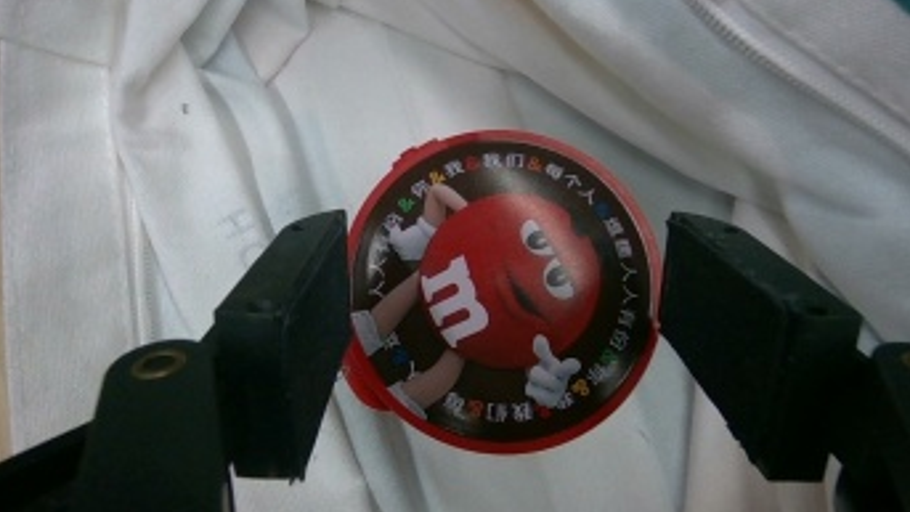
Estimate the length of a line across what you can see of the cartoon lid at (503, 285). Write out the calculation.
Real size ~ 6.2 cm
Edges: (497, 452), (510, 134)
Size in pixels = sqrt((510 - 497)**2 + (452 - 134)**2) = 318 px
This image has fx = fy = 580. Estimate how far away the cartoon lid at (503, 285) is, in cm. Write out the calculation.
Depth = focal length * real size / size in pixels = 580 * 6.2 / 318 = 11.3 cm
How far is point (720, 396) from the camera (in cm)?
8.1
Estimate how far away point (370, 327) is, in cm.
11.0
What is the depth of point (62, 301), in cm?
15.4
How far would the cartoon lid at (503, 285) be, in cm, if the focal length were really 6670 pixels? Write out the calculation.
Depth = focal length * real size / size in pixels = 6670 * 6.2 / 318 = 130.0 cm
